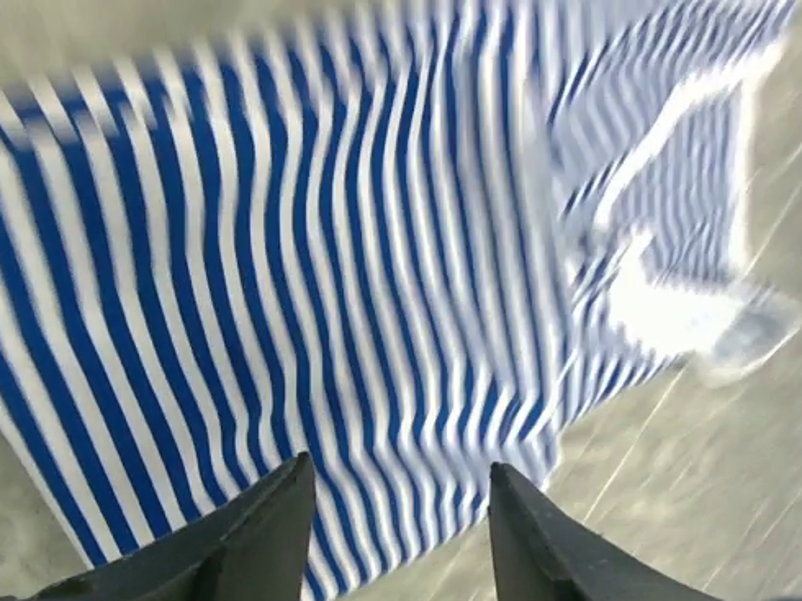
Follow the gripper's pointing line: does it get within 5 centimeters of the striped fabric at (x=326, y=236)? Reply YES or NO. YES
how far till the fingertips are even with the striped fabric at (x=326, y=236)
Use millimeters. approximately 88 millimeters
